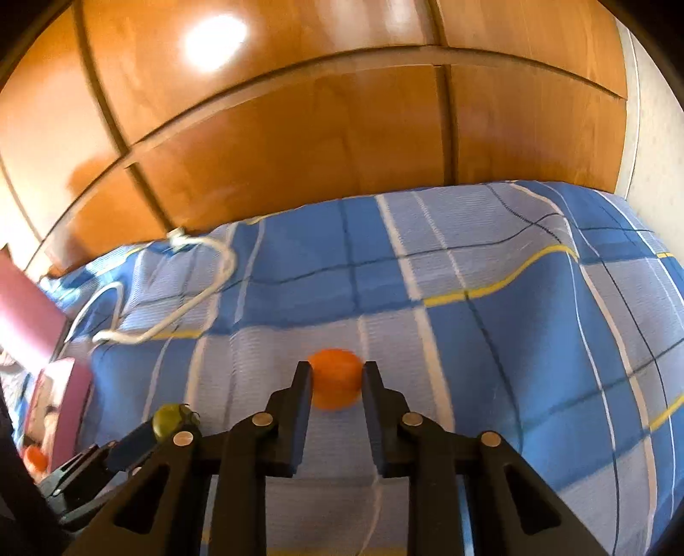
Question: Distance from camera: which is greater, the green fruit or the spot at 535,364?
Answer: green fruit

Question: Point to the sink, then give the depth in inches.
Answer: No sink in this image.

Question: what's the real distance the bedspread at 513,342 to the spot at 415,234
Use inches. A rough figure will do. Leave out the unit.
Answer: 5

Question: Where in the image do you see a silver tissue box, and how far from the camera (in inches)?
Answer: No silver tissue box in this image.

